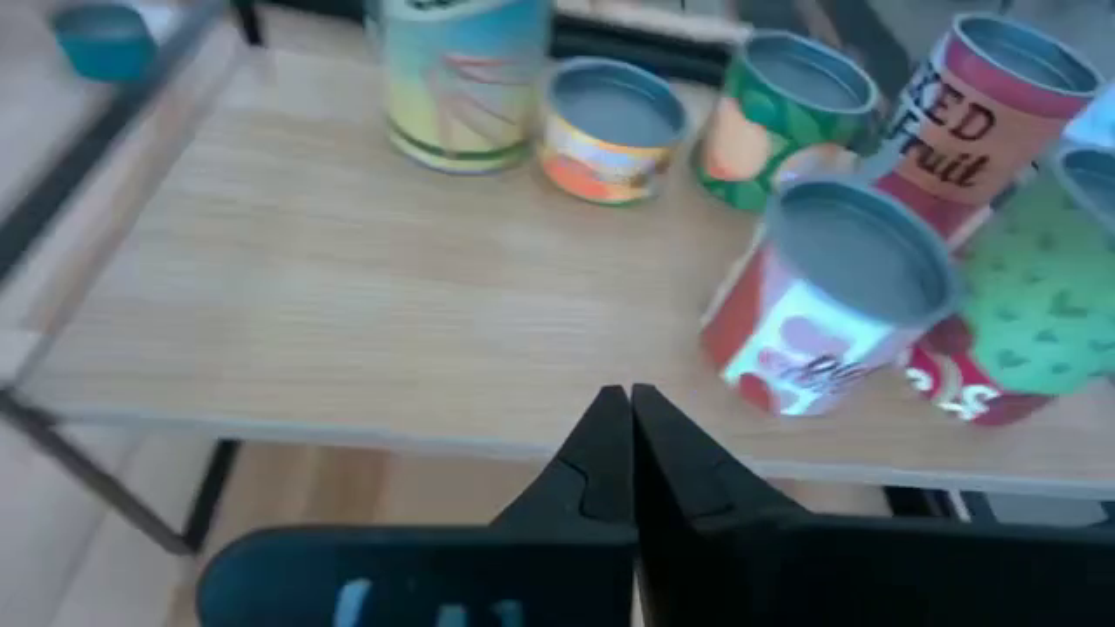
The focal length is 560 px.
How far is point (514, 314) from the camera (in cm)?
21.5
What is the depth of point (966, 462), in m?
0.22
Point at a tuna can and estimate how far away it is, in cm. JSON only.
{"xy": [614, 129], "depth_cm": 24.2}
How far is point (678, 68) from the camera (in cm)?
39.6
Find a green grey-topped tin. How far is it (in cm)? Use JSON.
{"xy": [798, 94], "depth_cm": 24.6}
